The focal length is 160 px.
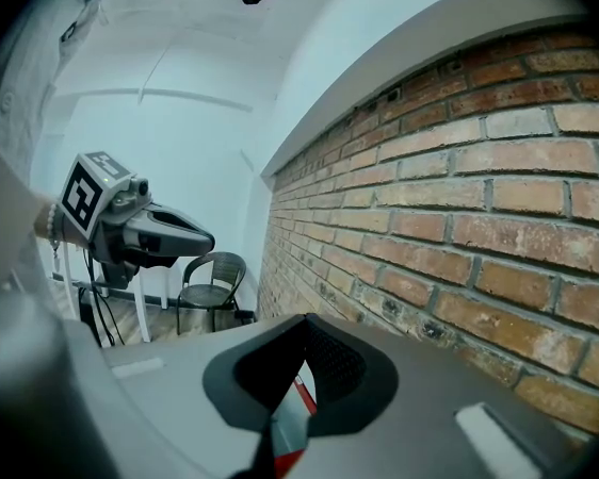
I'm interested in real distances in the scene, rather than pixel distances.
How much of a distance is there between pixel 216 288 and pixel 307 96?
145.2 centimetres

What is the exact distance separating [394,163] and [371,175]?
73 mm

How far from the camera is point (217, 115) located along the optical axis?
1.232m

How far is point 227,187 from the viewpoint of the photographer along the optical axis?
137.6 cm

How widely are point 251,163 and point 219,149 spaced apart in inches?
12.97

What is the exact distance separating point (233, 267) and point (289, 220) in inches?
30.46

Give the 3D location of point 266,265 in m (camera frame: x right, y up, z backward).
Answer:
(-0.260, -0.208, -1.268)

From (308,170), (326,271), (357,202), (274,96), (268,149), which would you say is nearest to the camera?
(357,202)

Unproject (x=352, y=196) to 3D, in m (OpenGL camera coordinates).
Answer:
(0.150, 0.123, -0.434)

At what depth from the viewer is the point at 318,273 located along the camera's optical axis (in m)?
0.552

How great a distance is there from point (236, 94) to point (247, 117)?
31.5 cm

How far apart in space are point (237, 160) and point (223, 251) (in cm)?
86.3

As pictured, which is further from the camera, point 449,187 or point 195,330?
point 195,330

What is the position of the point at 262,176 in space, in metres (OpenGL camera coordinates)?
(-0.339, 0.578, -1.397)

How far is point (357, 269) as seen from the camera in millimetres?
382

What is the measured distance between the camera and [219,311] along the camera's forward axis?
5.034 ft

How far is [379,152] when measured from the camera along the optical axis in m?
0.347

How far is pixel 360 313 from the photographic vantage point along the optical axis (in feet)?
1.149

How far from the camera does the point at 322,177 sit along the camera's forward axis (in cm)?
61.3

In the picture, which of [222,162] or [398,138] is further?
[222,162]

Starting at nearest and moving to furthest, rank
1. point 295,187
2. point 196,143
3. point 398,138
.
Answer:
point 398,138
point 295,187
point 196,143

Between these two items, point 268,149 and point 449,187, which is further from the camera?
point 268,149

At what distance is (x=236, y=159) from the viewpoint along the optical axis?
136.4cm
